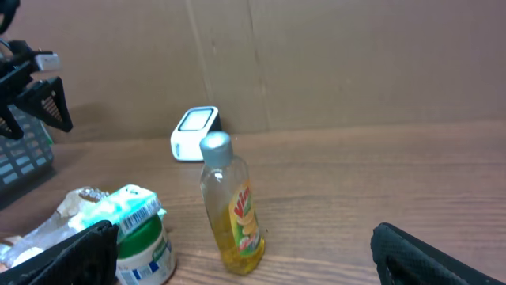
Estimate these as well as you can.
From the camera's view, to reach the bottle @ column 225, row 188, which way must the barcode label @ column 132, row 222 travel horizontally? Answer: right
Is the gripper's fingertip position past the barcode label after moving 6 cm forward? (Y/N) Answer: N
